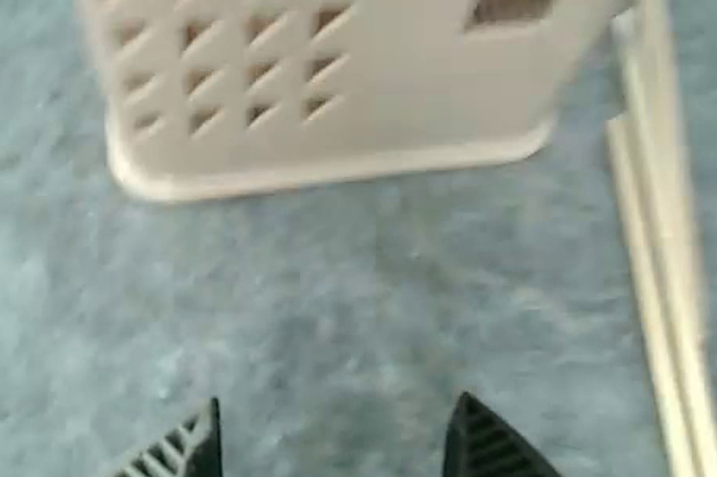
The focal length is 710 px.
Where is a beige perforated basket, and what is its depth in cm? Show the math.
Position in the image: (277, 52)
Edge pixels: (95, 59), (578, 59)
Apparent span = 578 - 95 = 483 px
True span ~ 12.8 cm
Depth = focal length * true span / apparent span = 710 * 12.8 / 483 = 18.8 cm
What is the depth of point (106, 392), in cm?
19.5
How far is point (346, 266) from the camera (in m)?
0.21
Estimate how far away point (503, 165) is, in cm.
22.9
